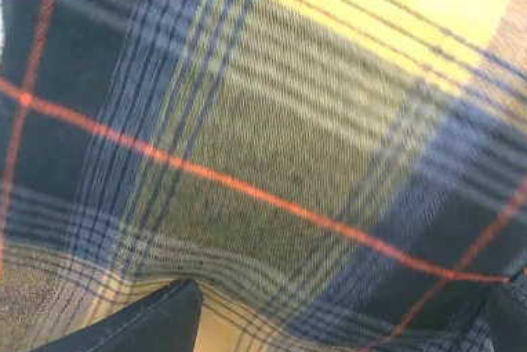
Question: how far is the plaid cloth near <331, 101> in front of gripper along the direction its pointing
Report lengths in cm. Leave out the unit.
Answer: 1.9

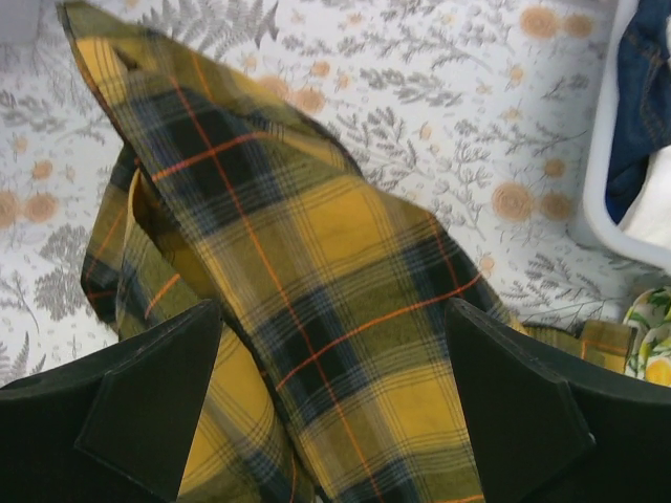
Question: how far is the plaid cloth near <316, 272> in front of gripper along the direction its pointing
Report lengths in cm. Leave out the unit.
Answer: 6.9

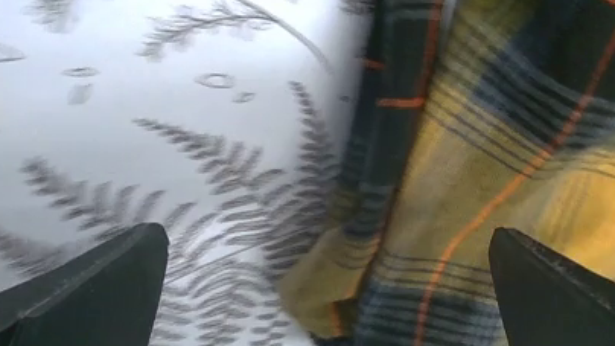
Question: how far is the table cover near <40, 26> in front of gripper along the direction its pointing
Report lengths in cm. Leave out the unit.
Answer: 3.0

